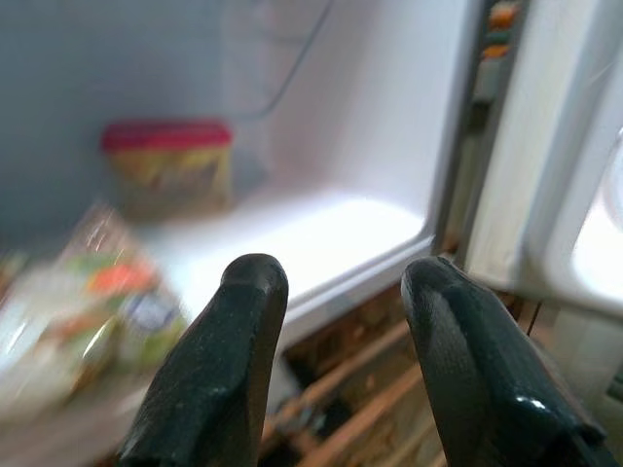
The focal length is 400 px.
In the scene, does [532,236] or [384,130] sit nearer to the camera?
[532,236]

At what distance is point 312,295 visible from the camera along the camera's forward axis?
251 millimetres

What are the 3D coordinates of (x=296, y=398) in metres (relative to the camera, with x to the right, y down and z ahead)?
(-0.010, 0.096, 0.230)

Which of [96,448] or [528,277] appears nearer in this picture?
[96,448]

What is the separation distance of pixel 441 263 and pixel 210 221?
0.802 ft

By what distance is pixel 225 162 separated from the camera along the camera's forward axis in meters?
0.328

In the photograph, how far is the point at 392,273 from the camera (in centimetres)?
31.2

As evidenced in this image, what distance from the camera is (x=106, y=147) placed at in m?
0.306

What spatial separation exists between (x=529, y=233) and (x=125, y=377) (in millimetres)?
218

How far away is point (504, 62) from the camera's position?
228 mm

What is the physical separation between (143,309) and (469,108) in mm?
240

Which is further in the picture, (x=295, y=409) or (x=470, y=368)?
(x=295, y=409)

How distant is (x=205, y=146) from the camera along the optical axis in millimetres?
312

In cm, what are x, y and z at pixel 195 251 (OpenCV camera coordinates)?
(-8.3, 1.2, 27.5)

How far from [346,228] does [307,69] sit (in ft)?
0.493

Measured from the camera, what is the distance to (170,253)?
0.270 metres

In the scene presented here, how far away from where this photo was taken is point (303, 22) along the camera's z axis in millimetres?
332

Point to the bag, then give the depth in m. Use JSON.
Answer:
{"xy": [98, 283], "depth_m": 0.180}
